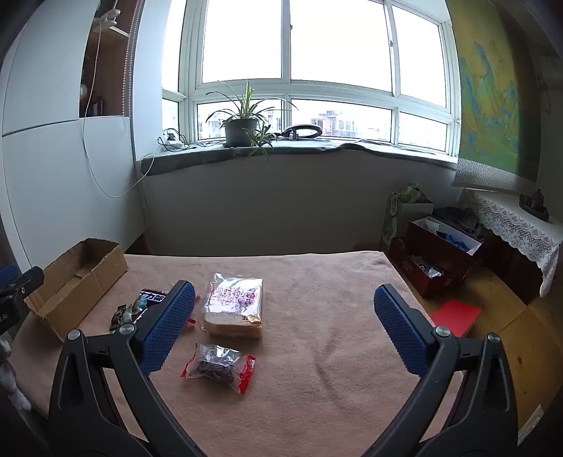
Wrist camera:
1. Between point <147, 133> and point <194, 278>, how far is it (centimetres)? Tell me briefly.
It's about 82.4 cm.
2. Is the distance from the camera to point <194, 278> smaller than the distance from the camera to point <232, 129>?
yes
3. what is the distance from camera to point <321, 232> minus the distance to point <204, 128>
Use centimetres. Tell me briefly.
Looks like -49.9 cm.
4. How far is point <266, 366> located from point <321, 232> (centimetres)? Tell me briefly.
Somewhere around 74.7 cm.
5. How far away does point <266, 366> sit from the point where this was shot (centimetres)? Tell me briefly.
That's 22.6 cm.
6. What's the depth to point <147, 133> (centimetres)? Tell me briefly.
Estimated at 81.3 cm.
